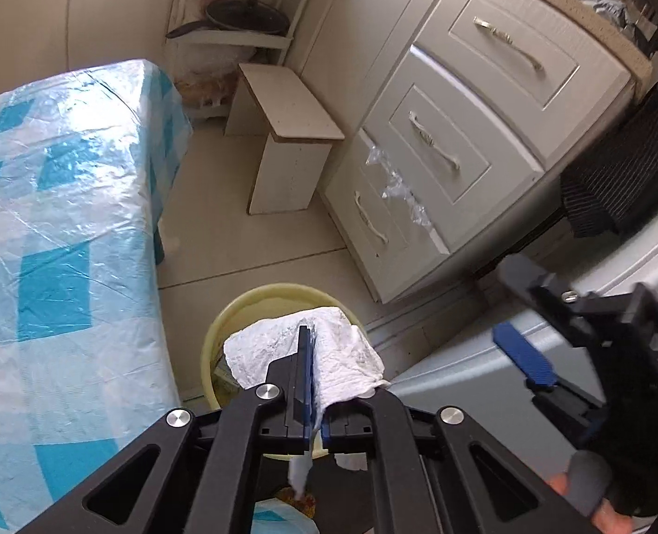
Given the spot at pixel x=139, y=155 and the spot at pixel x=225, y=259, the farther one from the lens is the spot at pixel x=225, y=259.
The difference in camera distance, the spot at pixel x=367, y=320 minus the spot at pixel x=326, y=352, is 60 centimeters.
The z-distance from the camera to the spot at pixel x=430, y=259 is 50 centimeters.
